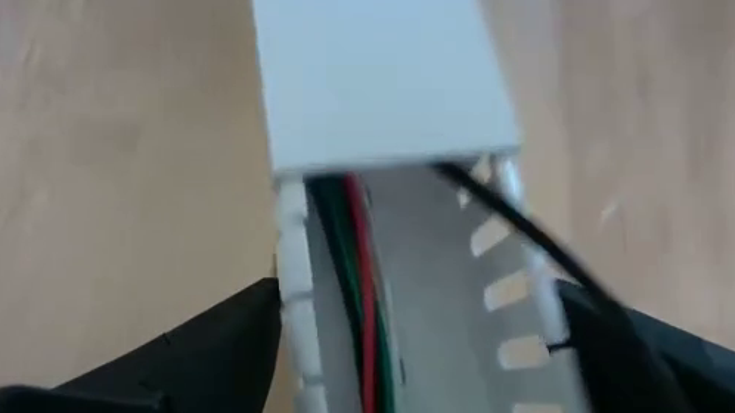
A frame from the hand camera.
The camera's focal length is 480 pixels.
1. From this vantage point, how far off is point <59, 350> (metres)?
Around 0.115 metres.
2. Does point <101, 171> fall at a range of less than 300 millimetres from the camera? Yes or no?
yes
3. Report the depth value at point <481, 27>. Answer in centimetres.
The camera is 10.6 centimetres from point <481, 27>.
